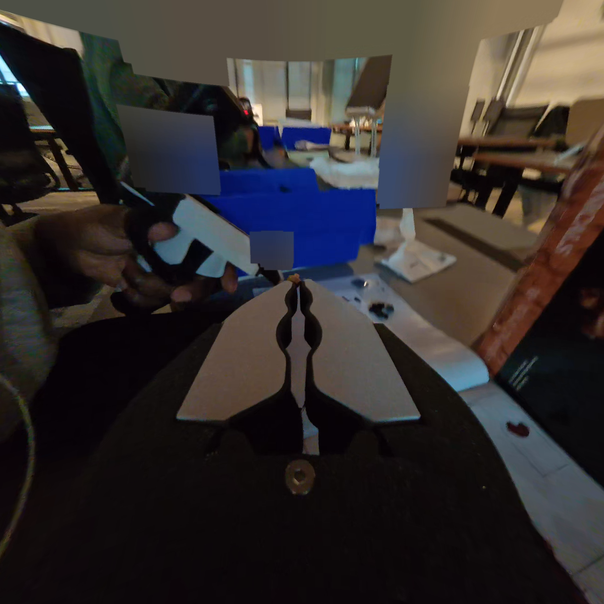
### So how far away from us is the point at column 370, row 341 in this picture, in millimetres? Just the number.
87

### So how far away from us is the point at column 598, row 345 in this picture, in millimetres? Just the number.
151

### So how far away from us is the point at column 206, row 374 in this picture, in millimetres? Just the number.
75

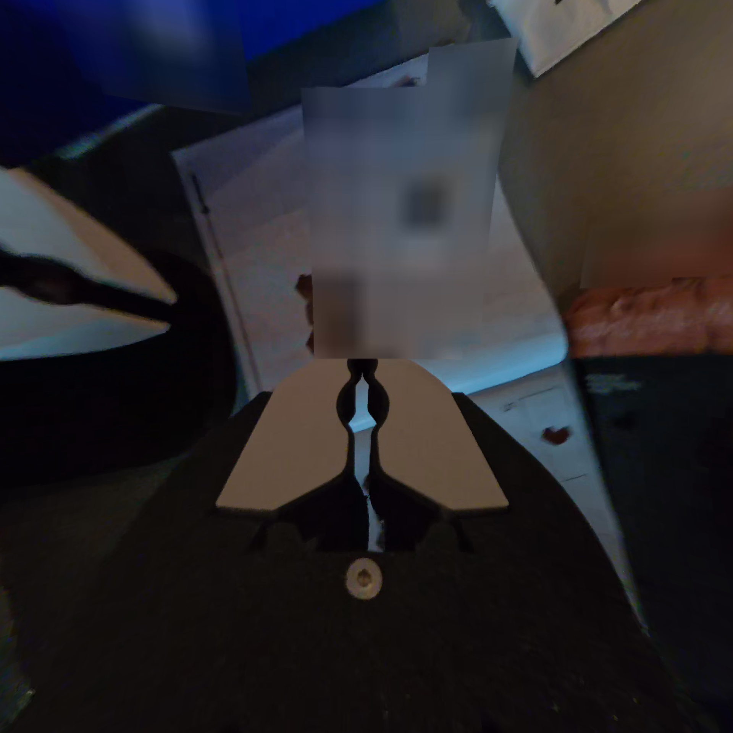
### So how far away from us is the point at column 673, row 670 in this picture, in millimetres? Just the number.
159

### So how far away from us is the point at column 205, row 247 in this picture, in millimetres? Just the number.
186

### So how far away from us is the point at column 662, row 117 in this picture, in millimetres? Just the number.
172

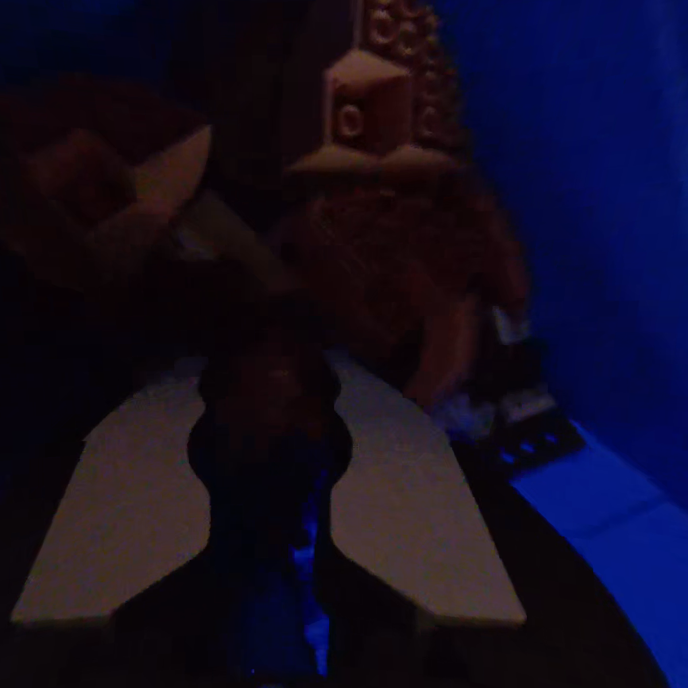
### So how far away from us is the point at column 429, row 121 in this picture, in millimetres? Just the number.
128

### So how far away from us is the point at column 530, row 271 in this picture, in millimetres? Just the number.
151

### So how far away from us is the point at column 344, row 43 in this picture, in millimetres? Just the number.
113

